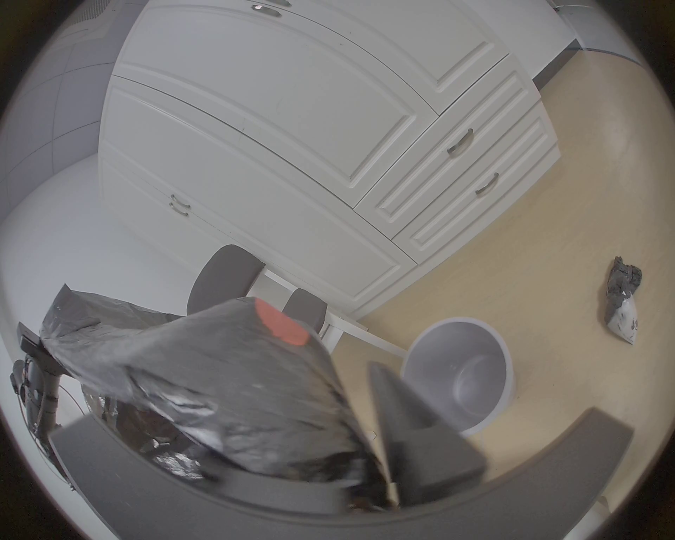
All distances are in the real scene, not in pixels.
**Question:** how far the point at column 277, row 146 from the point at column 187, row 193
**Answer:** 43.6 cm

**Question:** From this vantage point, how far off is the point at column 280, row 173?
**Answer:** 53.1 cm

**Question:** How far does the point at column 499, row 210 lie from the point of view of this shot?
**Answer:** 53.7 cm

